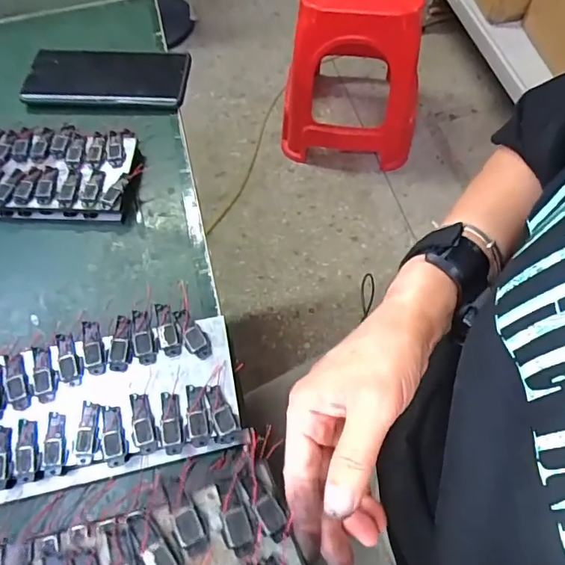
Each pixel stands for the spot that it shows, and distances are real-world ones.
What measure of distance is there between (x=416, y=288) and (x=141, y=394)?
195 millimetres

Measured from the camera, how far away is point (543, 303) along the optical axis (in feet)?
0.686

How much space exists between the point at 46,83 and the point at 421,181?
1032mm

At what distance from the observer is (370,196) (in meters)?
1.273

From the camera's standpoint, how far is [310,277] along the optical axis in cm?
118.1

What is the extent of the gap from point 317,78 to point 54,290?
4.156ft

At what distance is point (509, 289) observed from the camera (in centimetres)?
23.2

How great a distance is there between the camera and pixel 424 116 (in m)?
1.368

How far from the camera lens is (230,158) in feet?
4.284

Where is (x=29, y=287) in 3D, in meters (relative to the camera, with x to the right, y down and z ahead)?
(-0.205, 0.004, 0.381)

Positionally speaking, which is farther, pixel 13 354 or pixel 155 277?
pixel 155 277

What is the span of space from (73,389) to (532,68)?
4.700 feet

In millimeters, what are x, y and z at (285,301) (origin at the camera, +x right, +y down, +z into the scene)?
(8, 47, 1149)

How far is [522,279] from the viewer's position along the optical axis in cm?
22.5

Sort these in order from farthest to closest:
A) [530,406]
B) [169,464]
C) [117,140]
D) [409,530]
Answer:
[117,140]
[409,530]
[169,464]
[530,406]

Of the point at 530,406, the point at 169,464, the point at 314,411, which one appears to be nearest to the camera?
the point at 530,406

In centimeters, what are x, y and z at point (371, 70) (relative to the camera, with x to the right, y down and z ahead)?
(28.3, -67.1, 149.0)

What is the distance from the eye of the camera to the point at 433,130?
1.337m

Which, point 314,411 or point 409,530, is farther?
point 409,530

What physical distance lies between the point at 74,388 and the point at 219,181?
1.034 meters

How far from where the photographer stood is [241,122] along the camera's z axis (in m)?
1.411

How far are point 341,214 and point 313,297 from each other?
258mm

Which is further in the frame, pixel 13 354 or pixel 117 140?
pixel 117 140
